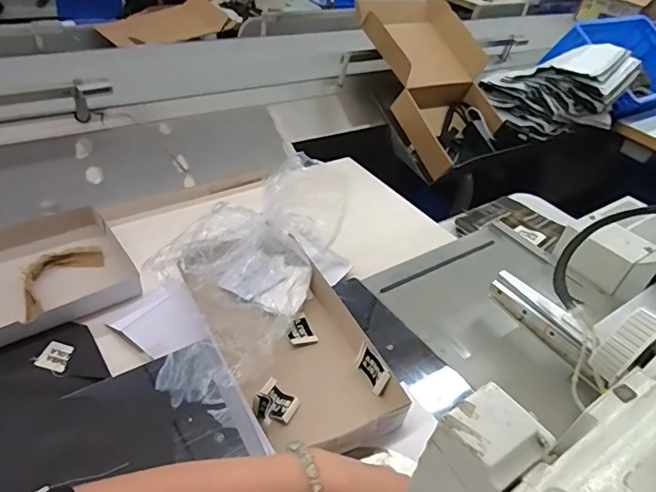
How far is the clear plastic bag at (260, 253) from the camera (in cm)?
62.5
